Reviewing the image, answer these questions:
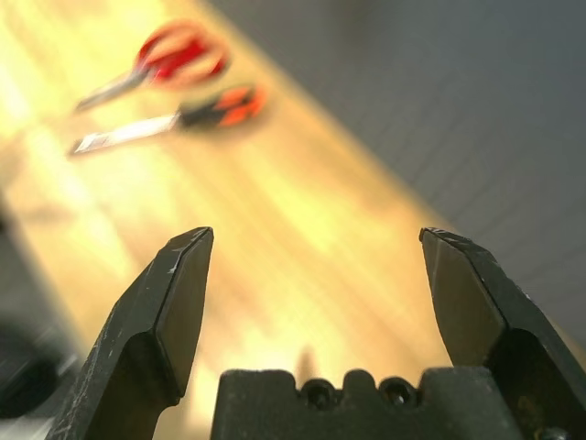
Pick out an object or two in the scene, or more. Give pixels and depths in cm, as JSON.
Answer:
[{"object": "scissors", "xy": [168, 57], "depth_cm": 40.0}]

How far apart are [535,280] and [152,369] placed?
0.287 meters

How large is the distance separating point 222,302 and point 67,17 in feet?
1.272

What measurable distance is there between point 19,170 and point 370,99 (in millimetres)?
300

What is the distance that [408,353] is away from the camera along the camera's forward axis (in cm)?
26.4

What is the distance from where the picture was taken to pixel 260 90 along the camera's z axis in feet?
1.290

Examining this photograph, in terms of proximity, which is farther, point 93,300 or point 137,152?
point 137,152

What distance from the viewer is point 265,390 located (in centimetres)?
6.1

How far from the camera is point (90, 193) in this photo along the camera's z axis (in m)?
0.295

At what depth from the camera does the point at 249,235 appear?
11.72 inches

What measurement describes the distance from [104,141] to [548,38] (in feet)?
1.107

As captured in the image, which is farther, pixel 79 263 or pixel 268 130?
pixel 268 130

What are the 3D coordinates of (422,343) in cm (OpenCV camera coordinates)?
(10.0, 9.4, 26.9)

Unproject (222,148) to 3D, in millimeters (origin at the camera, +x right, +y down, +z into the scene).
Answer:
(-64, -66, 344)

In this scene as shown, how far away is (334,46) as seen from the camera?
0.309 m

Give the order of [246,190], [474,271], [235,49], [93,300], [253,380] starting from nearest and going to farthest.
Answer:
[253,380] → [474,271] → [93,300] → [246,190] → [235,49]

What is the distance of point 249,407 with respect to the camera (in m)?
0.059

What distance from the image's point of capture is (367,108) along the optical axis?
31.4cm
